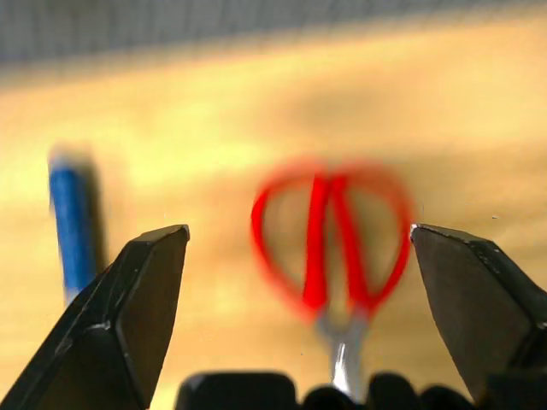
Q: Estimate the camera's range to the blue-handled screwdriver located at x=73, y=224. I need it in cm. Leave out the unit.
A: 19.0
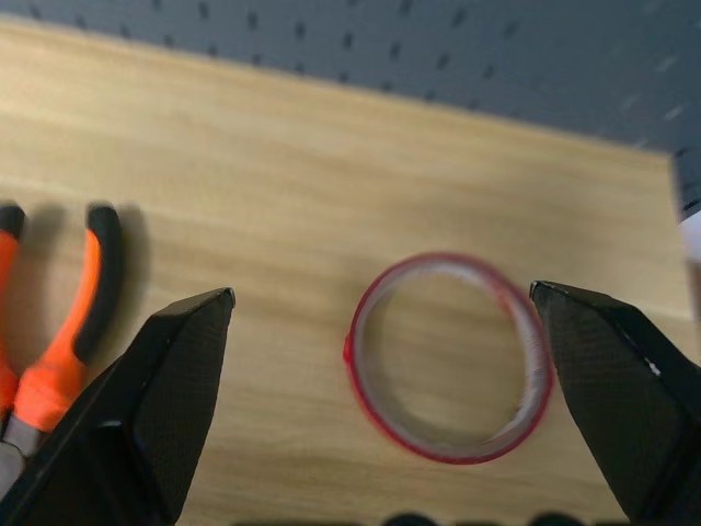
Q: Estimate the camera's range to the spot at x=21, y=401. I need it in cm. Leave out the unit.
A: 14.9
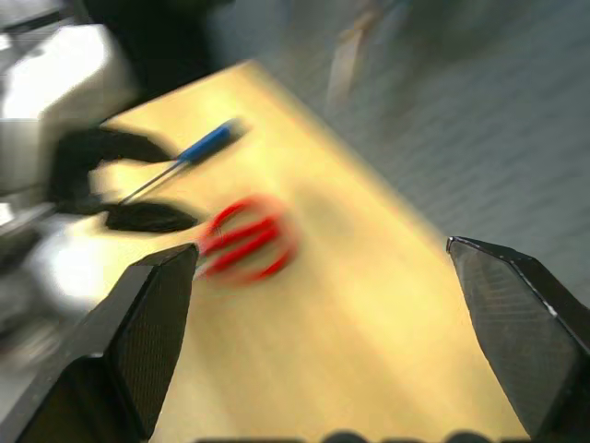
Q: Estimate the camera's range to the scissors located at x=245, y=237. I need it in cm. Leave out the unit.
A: 34.8
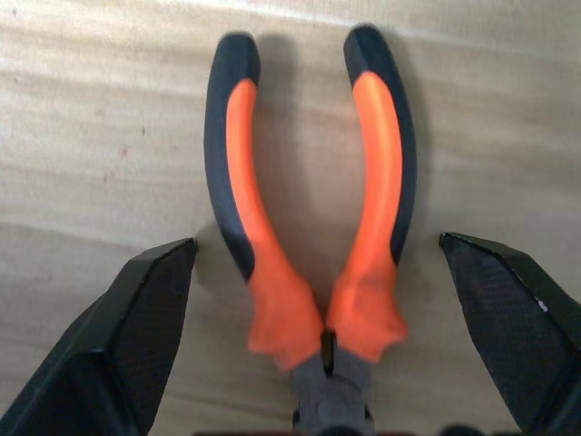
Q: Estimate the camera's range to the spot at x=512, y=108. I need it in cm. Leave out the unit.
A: 10.2
